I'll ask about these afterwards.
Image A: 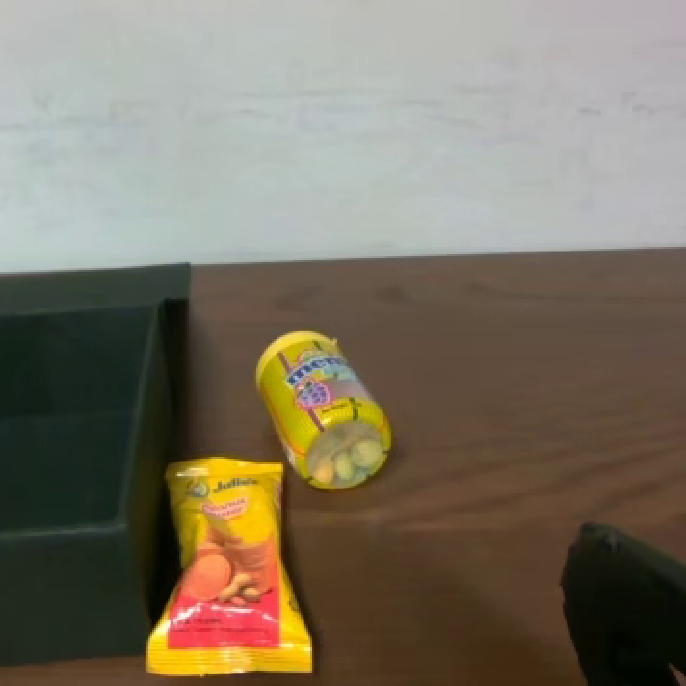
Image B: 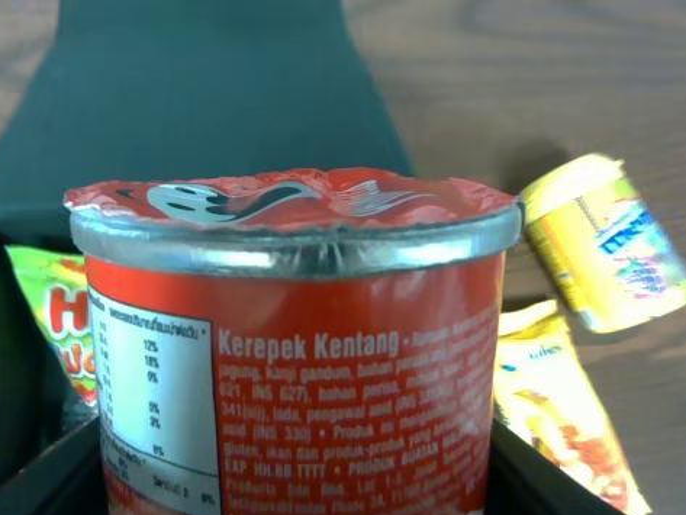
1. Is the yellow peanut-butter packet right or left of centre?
Right.
